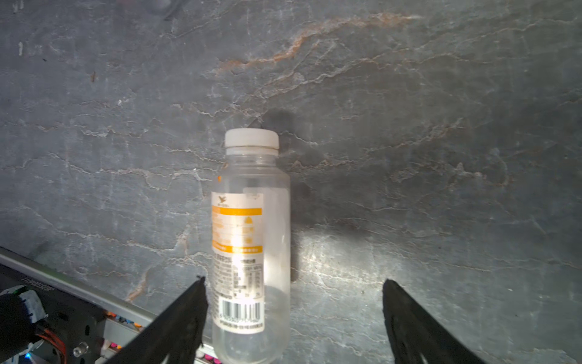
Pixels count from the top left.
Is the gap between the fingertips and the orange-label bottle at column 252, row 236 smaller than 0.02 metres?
no

